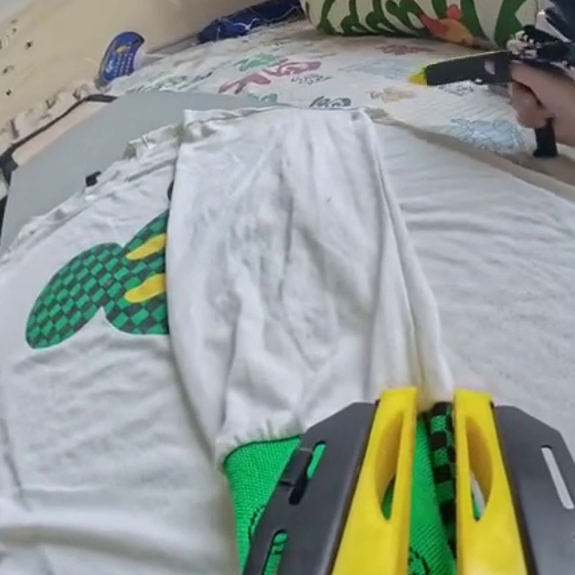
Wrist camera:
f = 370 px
What's nearer the camera in this picture, point [180, 316] or the white shirt located at [532, 294]?
That would be the white shirt located at [532, 294].
Looking at this photo, what's the depth of point [222, 339] in cm? No need to be exact.
The camera is 30 centimeters from point [222, 339].
Is point [564, 355] or is point [556, 70] the farther one from the camera?
It would be point [556, 70].
Measure how far point [222, 339] and the white shirt located at [532, 294] are from each other. In cm, please. No need to be exact.
~25 centimeters
Point [135, 450] or point [184, 498], farther from camera?
point [135, 450]
Could you work out the distance between point [556, 70] and point [184, 498] in cm? No need to be exact.
Approximately 55 centimeters.
